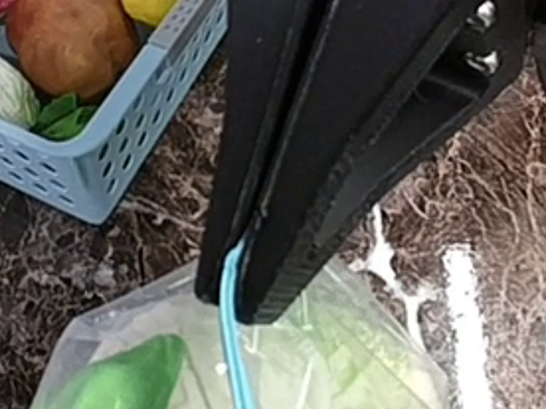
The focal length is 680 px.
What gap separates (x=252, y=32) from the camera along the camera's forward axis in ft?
0.325

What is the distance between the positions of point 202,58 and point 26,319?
0.166 metres

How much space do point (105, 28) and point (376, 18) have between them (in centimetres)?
25.9

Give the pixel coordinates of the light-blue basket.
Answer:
[50, 168]

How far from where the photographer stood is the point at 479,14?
0.106 metres

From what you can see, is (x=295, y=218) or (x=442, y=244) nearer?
(x=295, y=218)

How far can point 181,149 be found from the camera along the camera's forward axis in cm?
35.2

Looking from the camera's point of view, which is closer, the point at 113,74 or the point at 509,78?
the point at 509,78

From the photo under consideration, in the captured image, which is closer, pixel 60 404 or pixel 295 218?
pixel 295 218

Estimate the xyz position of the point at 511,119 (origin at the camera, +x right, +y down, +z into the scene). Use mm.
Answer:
(136, -46, 369)

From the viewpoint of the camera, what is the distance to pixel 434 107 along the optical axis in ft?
0.421

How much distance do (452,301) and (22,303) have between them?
0.672 feet

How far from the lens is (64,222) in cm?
32.9

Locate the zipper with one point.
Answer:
(234,370)

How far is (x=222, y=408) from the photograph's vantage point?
0.136m

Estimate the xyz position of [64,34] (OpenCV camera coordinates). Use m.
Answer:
(-0.103, -0.083, 0.316)

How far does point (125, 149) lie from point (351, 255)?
11.9cm

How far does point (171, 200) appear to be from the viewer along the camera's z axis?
13.29 inches

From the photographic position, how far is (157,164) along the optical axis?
0.347m
